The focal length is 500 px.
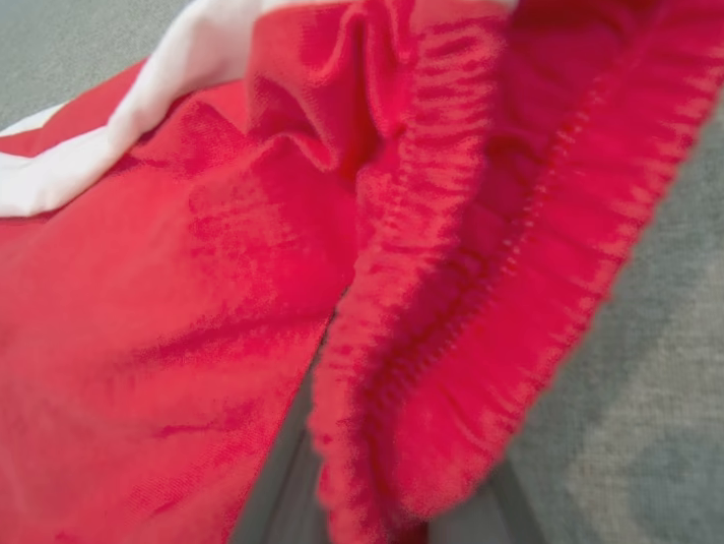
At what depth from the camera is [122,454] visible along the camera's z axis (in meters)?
0.109

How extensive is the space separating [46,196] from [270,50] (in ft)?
0.370

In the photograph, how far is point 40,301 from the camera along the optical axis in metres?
0.132

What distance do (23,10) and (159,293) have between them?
12.12 inches

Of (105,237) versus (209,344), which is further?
(105,237)

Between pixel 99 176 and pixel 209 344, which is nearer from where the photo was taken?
pixel 209 344

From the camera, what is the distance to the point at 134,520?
0.104m

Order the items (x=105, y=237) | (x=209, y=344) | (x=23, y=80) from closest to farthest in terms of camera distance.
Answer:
(x=209, y=344) < (x=105, y=237) < (x=23, y=80)

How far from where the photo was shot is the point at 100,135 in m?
0.133

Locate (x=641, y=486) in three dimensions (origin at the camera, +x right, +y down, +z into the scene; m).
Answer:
(0.043, 0.033, 0.076)

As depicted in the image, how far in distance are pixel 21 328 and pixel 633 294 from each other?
143 mm

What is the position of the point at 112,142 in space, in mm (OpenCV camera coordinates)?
(-64, -33, 127)

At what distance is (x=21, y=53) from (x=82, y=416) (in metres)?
0.253

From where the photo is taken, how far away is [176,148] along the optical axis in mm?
114

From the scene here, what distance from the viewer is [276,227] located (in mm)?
97

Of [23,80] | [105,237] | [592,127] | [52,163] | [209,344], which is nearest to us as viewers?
[592,127]

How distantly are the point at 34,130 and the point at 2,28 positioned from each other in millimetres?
206

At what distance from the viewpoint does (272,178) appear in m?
0.096

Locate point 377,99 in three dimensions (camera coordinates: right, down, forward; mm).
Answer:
(3, -27, 76)

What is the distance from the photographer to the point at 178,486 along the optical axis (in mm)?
101

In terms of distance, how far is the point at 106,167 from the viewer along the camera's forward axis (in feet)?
0.441

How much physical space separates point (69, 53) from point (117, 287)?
0.591 feet

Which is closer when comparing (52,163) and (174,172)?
(174,172)
